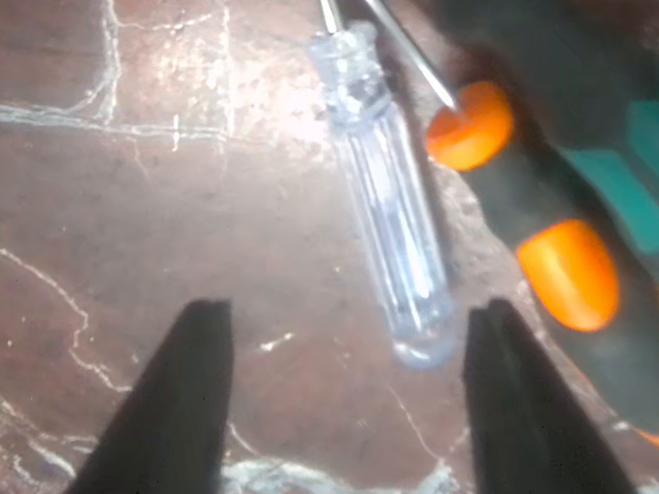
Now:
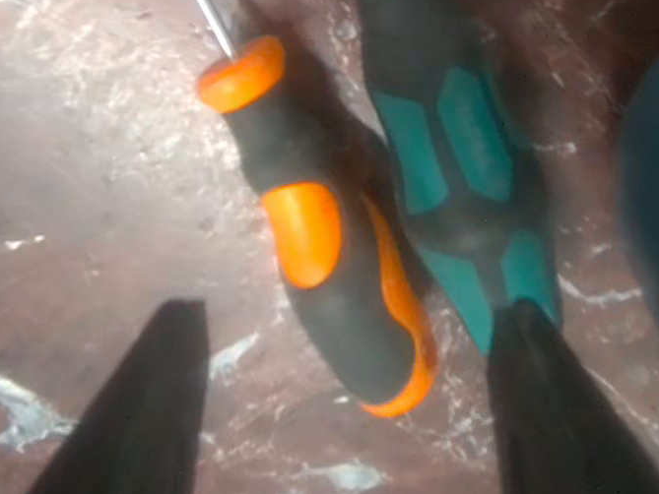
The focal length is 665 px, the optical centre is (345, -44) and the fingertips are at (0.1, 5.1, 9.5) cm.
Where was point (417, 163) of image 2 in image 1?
[631, 206]
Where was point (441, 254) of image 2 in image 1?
out of view
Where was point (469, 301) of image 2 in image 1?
out of view
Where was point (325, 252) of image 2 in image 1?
[598, 291]
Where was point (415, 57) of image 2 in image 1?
[587, 105]
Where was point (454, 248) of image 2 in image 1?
out of view
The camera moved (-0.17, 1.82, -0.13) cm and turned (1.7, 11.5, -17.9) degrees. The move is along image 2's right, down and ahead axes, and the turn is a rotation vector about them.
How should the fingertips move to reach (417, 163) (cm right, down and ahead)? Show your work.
Same point in image 1: (631, 206)
Lens distortion: small
Corrected for the turn = (631, 206) rotated by (-1.7, -11.5, 17.9) degrees = (400, 268)
Shift in y = 268 - 163 = 105 px
Pixels from centre = 268 - (-44) = 312 px
Depth = (focal length * move down - pixels from centre * move ahead) / shift = (665 * 1.82 - 312 * (-0.13)) / 105 = (1210.3 - (-40.56)) / 105 = 1250.86 / 105 = 11.9 cm
Right of the camera ≈ 1.3 cm
Down from the camera ≈ 3.5 cm
Offset = (right, down, depth) - fingertips = (1.3, 3.5, 11.9) - (0.1, 5.1, 9.5) = (1.2, -1.6, 2.4) cm
Would the fingertips close on that exact spot? no
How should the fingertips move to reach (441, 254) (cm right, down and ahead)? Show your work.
Same point in image 1: out of view, so can't triangulate
Depth ≈ 12.7 cm
Right of the camera ≈ 1.8 cm
Down from the camera ≈ 5.3 cm
Offset = (right, down, depth) - fingertips = (1.8, 5.3, 12.7) - (0.1, 5.1, 9.5) = (1.7, 0.2, 3.2) cm
Would the fingertips close on that exact spot? no
